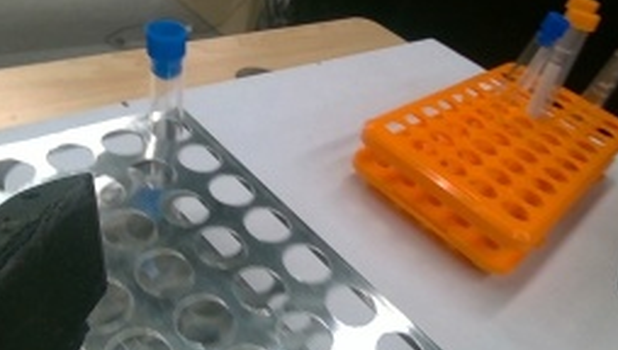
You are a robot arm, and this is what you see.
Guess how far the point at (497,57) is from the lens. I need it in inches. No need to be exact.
49 inches

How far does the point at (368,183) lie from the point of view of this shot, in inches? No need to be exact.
15 inches

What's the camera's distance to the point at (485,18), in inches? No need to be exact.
49 inches

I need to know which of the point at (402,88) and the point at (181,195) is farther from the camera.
the point at (402,88)

